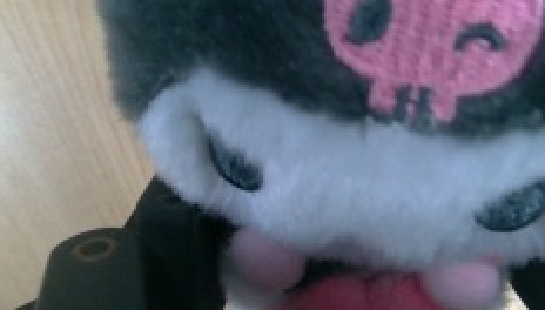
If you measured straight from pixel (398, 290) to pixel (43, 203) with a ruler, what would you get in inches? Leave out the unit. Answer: 7.2
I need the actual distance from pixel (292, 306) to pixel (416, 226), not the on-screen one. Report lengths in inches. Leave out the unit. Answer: 0.9
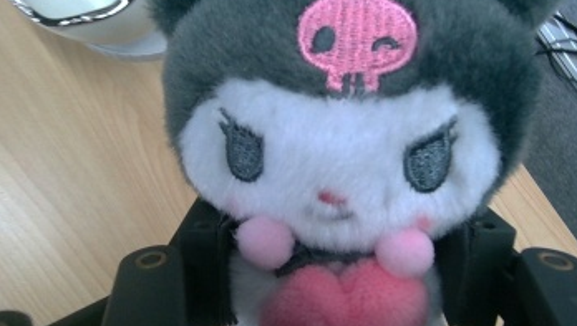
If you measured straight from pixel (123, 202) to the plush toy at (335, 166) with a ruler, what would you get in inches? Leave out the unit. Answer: 11.6
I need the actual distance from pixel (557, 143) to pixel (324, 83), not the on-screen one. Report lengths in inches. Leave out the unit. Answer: 49.7
